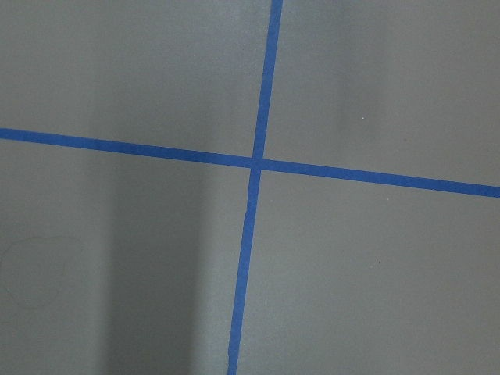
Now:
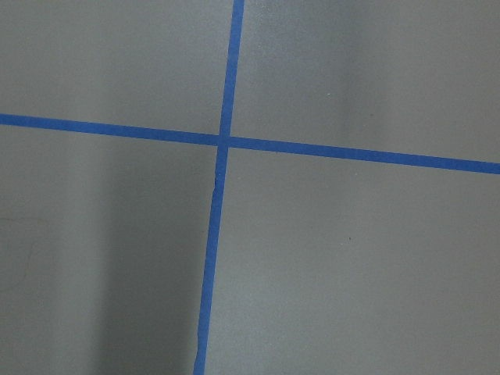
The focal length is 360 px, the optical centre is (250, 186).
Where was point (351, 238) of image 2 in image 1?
[380, 262]
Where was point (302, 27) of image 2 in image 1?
[338, 49]
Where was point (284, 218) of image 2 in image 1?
[315, 241]
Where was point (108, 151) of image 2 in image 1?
[141, 171]
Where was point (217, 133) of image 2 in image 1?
[250, 155]
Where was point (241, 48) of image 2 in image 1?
[275, 69]
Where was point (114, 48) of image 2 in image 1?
[146, 67]
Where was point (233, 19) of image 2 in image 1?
[268, 39]
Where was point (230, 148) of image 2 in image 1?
[262, 171]
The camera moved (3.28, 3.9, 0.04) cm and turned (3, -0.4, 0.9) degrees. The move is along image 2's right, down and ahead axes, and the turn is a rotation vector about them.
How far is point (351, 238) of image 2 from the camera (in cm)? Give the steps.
Match in image 1: (380, 262)
Lens distortion: small
Without the rotation = (380, 262) rotated by (-3, 0.4, -0.9) degrees = (386, 280)
Parallax in y = 280 - 238 = 42 px
Pixels from centre = 280 - 186 = 94 px
Depth = (focal length · move down - pixels from centre · move ahead) / parallax = (360 · 3.9 - 94 · 0.04) / 42 = (1404 - 3.76) / 42 = 1400.24 / 42 = 33.3 cm
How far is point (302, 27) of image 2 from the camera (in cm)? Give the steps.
Match in image 1: (338, 49)
Lens distortion: small
Without the rotation = (338, 49) rotated by (-3, 0.4, -0.9) degrees = (337, 69)
Parallax in y = 69 - 27 = 42 px
Pixels from centre = 69 - 186 = -117 px
Depth = (focal length · move down - pixels from centre · move ahead) / parallax = (360 · 3.9 - (-117) · 0.04) / 42 = (1404 - (-4.68)) / 42 = 1408.68 / 42 = 33.5 cm
